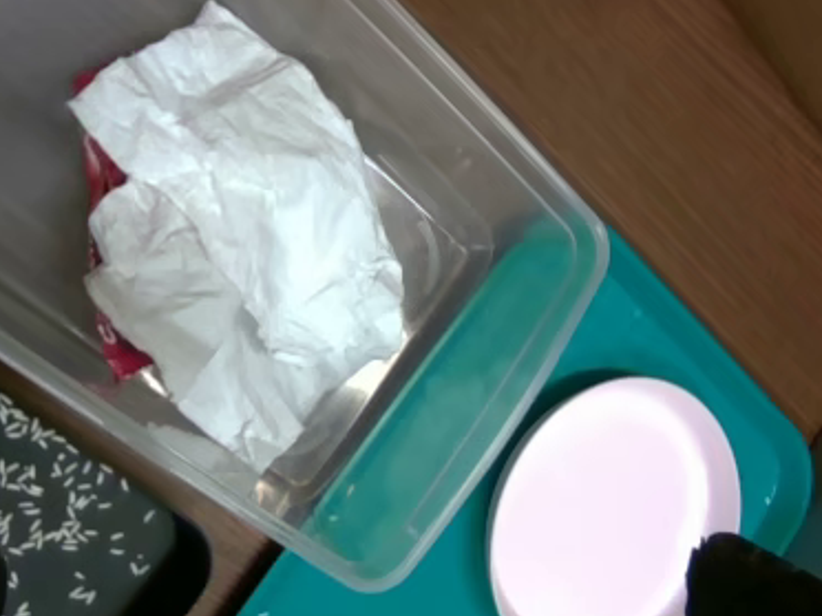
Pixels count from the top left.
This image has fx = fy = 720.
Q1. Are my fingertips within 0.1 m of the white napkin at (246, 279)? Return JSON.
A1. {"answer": false}

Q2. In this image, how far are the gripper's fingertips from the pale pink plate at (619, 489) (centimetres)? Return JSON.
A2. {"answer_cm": 39.6}

